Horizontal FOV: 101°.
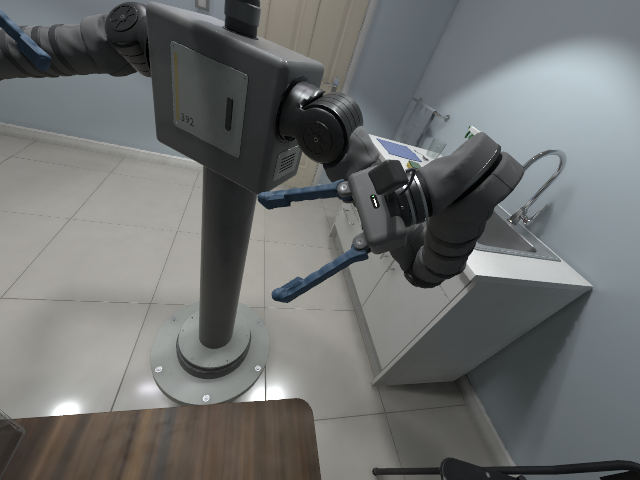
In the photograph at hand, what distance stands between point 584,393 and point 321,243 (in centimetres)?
166.8

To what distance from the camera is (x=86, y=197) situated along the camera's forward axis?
182.3 centimetres

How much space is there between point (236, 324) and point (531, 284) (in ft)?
4.130

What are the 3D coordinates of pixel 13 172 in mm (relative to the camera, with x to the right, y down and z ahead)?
(-2092, -461, 1797)

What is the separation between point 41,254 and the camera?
56.06 inches

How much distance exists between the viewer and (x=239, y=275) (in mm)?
938

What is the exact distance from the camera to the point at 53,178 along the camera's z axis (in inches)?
73.41

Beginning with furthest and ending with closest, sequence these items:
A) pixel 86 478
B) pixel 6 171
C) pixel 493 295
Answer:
pixel 6 171, pixel 493 295, pixel 86 478

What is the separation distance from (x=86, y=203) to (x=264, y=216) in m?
1.205

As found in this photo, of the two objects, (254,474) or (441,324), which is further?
(441,324)

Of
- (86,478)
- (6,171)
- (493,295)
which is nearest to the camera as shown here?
(86,478)

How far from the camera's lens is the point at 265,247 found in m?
1.980

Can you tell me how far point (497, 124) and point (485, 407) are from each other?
1.582m

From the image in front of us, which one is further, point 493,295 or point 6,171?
point 6,171

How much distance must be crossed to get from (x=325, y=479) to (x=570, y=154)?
5.735 ft

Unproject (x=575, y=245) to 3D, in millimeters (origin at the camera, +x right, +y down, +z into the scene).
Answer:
(1088, 23, 1121)

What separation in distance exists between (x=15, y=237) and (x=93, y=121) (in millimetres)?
1134

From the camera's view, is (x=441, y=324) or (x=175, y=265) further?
(x=175, y=265)

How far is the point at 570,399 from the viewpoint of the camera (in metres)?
1.077

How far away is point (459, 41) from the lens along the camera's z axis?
74.95 inches

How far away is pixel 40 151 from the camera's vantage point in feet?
6.675

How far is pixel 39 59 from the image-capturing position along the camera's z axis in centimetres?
42.8

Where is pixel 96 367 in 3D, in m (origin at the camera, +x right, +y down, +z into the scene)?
(-0.954, 0.544, 1.124)
